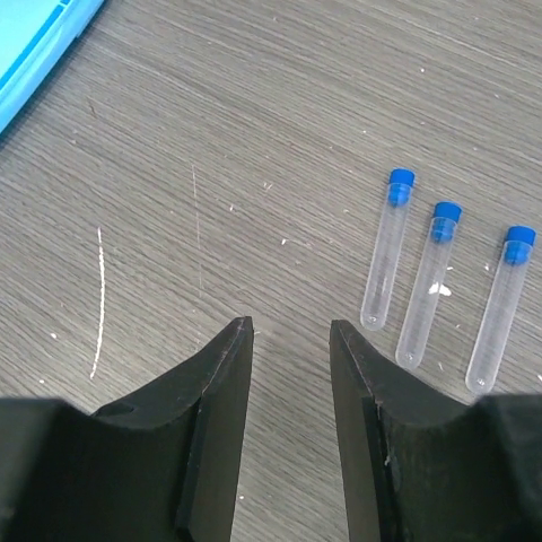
Which side of the image would the blue tray near (2, 45) move toward on its way to the blue cap near (401, 181), the left or the right? Right
In image coordinates, must the blue tray near (2, 45) move up or down to reach the blue cap near (401, 181)? Down
